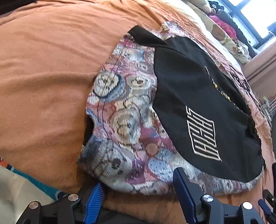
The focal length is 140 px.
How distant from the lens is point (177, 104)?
0.198 metres

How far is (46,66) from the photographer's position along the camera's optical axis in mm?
133

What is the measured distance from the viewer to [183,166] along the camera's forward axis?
5.47 inches

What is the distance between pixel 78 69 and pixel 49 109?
2.56 inches

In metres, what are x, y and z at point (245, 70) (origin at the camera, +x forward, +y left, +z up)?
(1.325, -1.290, 0.571)

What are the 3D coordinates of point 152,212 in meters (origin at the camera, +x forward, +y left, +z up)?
(0.108, -0.013, -0.093)

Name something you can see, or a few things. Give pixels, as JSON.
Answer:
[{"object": "orange bedspread", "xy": [23, 65]}]

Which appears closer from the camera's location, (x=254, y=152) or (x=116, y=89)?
(x=116, y=89)

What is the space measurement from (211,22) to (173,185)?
178.9cm

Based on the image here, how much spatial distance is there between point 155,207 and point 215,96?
11.00 inches

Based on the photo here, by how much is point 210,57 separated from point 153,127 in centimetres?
49.1

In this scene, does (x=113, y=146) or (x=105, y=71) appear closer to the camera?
(x=113, y=146)

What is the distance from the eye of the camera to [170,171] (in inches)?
4.99

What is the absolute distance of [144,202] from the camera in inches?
4.30

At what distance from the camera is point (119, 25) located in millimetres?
291

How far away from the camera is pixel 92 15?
0.894 feet

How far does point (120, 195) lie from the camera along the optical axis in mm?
105

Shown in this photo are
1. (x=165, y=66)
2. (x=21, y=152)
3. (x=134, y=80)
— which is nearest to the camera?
(x=21, y=152)
